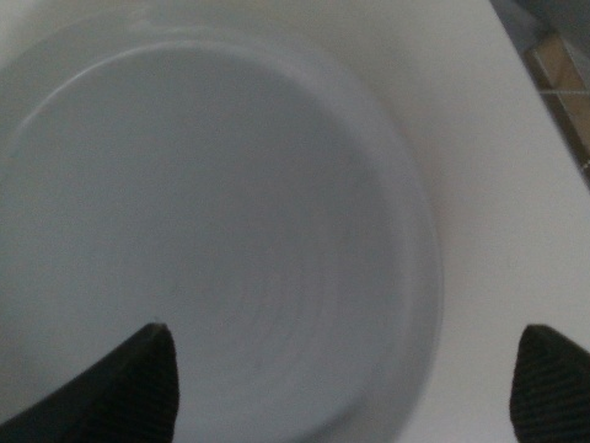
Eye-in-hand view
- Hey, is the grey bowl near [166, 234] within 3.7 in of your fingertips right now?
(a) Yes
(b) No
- b
